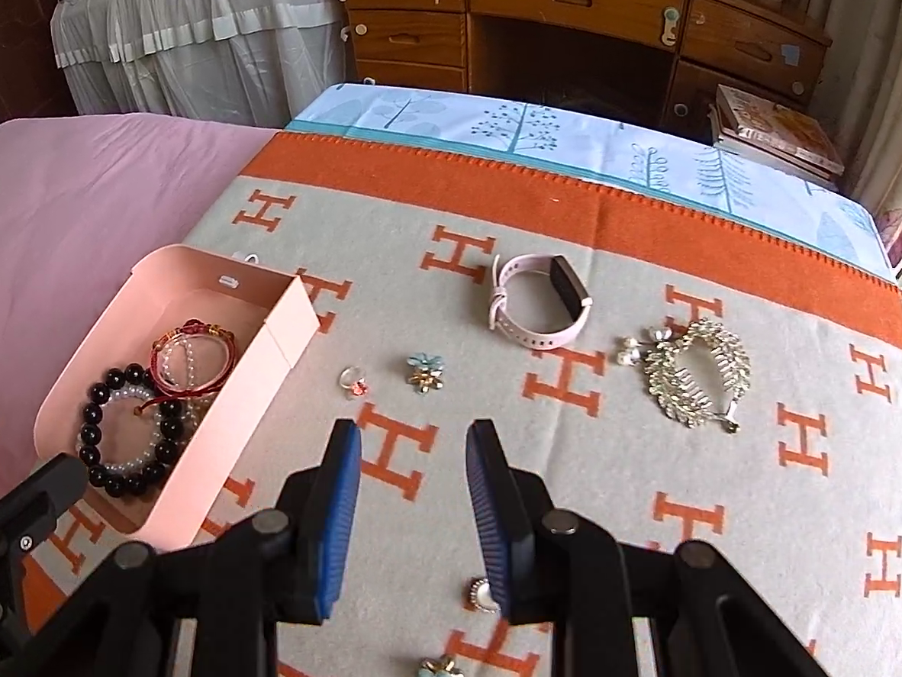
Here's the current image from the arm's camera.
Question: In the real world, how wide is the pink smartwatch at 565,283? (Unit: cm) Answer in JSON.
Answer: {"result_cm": 6.2}

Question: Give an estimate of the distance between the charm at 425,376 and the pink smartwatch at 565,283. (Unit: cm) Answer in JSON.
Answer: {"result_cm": 10.6}

